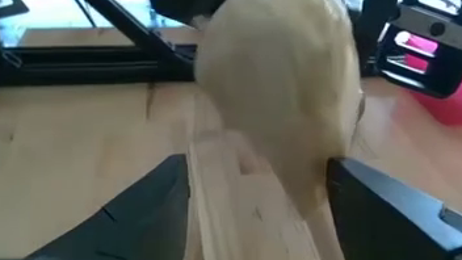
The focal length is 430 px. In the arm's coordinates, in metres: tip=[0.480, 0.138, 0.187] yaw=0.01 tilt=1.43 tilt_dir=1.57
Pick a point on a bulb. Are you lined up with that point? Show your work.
Bulb: pixel (278, 79)
Going straight down, the gripper lands: below the picture
Gap right in the picture ≈ 0.002 m
Gap up in the picture ≈ 0.008 m
Picture right, in the arm's axes = (cos(yaw), sin(yaw)) = (cos(0.01), sin(0.01)) = (1.000, 0.010)
Picture up, in the arm's axes = (-sin(yaw), cos(yaw)) = (-0.010, 1.000)
Move = gap right * picture right + gap up * picture up = 0.002 * (1.000, 0.010) + 0.008 * (-0.010, 1.000) = (0.002, 0.008) m
Goal = tip + move = (0.480, 0.138) + (0.002, 0.008) = (0.482, 0.146) m
Distance to move = sqrt(0.002^2 + 0.008^2) = 0.008 m
Lined up (within 0.02 m)? 0.008 < 0.02, so yes
